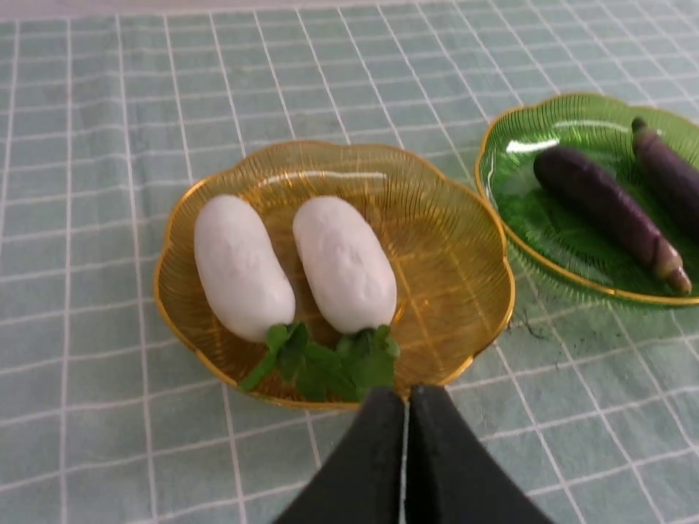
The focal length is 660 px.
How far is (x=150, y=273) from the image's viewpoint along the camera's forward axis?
0.498m

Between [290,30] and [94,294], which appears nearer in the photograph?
[94,294]

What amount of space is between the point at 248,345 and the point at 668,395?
11.48 inches

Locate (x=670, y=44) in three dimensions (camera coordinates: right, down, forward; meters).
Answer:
(0.381, -0.258, 0.763)

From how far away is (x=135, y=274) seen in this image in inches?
19.55

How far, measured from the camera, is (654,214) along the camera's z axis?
56.3 cm

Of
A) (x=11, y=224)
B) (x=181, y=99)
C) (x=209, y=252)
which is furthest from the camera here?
(x=181, y=99)

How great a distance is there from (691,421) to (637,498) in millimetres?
76

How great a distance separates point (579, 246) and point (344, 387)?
0.822 feet

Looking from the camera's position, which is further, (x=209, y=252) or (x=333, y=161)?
(x=333, y=161)

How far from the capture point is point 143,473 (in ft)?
1.295

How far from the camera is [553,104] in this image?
60.0 centimetres

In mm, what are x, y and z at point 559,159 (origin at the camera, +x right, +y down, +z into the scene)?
(177, -87, 546)

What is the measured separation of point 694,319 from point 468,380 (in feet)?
0.623

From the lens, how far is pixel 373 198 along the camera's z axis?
0.545m

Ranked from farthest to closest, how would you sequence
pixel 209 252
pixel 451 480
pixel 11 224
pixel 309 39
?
pixel 309 39 > pixel 11 224 > pixel 209 252 > pixel 451 480

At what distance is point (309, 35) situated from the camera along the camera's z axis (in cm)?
72.7

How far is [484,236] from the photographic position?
0.497 meters

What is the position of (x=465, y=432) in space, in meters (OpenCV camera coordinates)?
(0.017, 0.025, 0.095)

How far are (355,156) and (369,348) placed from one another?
19.0cm

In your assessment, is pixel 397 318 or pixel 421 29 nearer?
pixel 397 318

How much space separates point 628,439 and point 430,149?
0.312 meters

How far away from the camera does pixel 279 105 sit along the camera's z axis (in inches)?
25.32
